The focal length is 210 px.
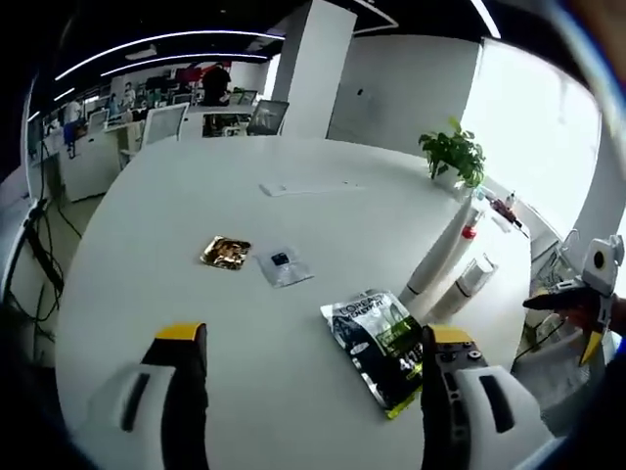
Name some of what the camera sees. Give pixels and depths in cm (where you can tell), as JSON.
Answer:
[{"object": "potted plant", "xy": [453, 153], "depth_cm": 72.9}, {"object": "clear sachet", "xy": [284, 265]}, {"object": "gold sachet", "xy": [225, 252], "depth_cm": 28.3}, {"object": "white round table", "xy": [196, 196], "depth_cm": 38.4}, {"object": "dark green packet", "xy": [377, 345], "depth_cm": 20.9}]

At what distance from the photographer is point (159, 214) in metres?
0.315

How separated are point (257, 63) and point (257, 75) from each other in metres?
0.389

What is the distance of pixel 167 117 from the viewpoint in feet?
3.401

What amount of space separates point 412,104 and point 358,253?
2.838m

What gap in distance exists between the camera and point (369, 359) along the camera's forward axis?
193 mm

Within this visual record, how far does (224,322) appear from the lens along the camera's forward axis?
0.201 metres

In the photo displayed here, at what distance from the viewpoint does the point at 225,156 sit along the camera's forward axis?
0.595 m

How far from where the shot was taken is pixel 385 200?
21.48 inches

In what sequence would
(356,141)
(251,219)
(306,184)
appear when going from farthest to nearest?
(356,141) > (306,184) > (251,219)

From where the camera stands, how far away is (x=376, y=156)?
3.259ft

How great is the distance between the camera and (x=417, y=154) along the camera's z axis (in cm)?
234.6

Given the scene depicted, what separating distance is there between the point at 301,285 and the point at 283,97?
2851mm

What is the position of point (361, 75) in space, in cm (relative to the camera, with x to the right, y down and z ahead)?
(75.0, -267.1, 265.4)

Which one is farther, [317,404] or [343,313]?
[343,313]

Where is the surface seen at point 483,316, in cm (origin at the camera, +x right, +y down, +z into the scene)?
(30.6, 14.9, 26.3)

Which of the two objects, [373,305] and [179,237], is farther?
[179,237]

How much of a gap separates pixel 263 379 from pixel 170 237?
261mm
